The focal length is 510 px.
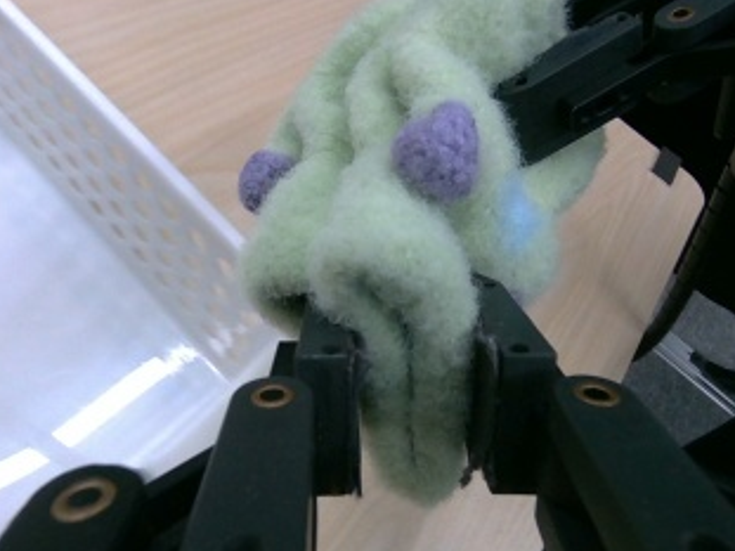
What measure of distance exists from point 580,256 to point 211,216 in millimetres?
265

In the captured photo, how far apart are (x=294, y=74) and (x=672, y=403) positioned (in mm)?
1156

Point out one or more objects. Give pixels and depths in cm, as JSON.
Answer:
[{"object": "cloth", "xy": [417, 216], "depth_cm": 8.3}]

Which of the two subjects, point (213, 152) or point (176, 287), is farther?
point (213, 152)

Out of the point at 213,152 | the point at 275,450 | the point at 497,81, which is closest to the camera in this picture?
the point at 275,450

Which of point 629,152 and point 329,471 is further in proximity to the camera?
point 629,152

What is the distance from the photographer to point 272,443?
0.060 metres

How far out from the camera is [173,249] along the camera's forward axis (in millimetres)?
192

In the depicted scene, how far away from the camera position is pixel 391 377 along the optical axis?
0.088 meters

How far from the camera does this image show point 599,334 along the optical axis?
31.6 centimetres

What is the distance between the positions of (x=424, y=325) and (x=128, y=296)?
0.616 feet

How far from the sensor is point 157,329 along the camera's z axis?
0.742 feet

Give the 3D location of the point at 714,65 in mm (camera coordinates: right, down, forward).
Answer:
(77, -47, 114)

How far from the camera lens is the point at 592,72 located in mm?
108

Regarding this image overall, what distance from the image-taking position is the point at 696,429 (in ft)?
3.685

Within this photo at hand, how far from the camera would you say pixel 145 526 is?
0.058 m

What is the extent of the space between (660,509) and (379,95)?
8.3 cm

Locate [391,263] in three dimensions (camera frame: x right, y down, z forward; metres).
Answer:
(0.004, -0.002, 0.079)
